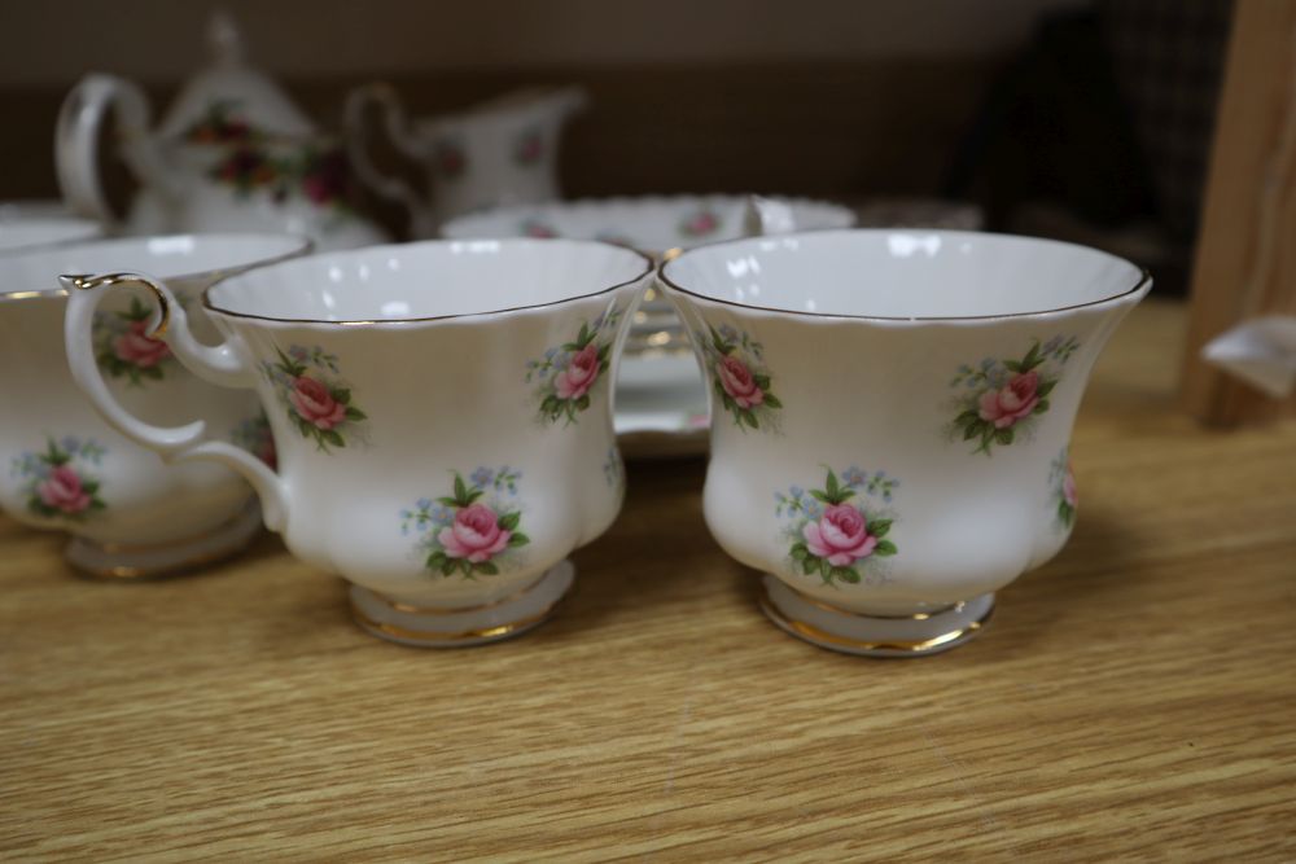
Find the depth of the white teapot at <213, 156>. Use centimetres.
It's roughly 68.5 cm from the lens.
Say the depth of the teapot lid at <232, 96>. Use centimetres.
About 69.1 cm.
